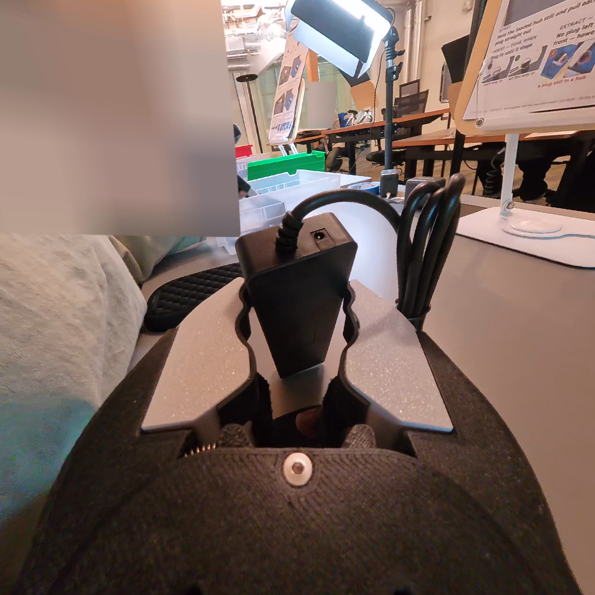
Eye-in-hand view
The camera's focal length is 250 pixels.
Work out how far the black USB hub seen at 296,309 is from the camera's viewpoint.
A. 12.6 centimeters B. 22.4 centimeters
A.
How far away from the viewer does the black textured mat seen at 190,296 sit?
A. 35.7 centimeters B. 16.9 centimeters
A.
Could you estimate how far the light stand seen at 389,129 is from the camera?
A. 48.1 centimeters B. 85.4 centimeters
B.
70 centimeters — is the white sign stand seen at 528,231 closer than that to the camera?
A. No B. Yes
B.
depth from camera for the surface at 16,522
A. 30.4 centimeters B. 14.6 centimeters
B.
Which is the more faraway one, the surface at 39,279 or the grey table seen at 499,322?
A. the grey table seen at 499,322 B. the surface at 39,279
A.
